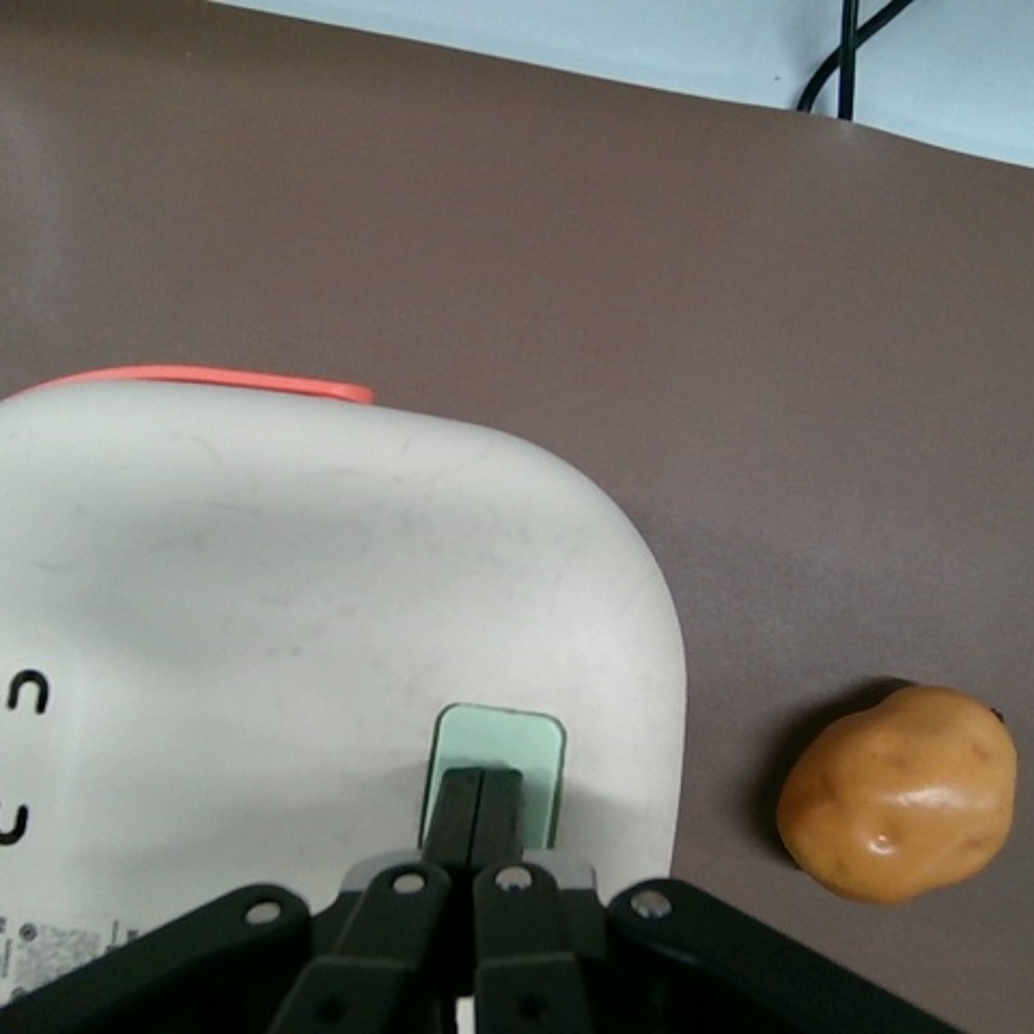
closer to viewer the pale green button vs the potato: the pale green button
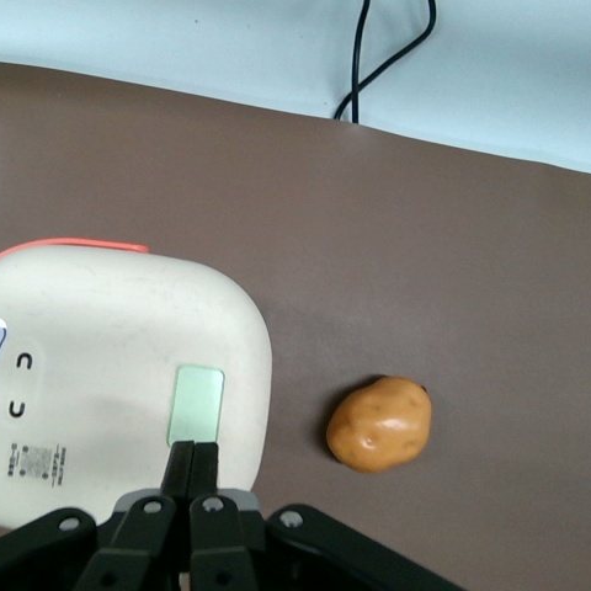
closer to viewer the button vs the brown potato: the button
